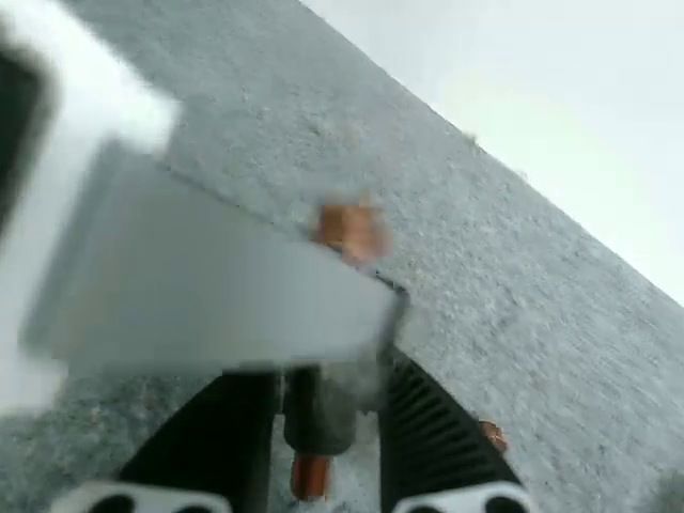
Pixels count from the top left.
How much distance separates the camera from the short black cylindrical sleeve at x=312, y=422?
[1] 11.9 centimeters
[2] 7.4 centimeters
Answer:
1
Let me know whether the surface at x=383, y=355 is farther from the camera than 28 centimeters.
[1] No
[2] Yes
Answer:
1
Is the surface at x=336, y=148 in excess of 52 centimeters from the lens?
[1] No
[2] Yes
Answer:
1
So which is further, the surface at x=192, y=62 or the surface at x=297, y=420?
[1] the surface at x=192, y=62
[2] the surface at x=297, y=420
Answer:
1
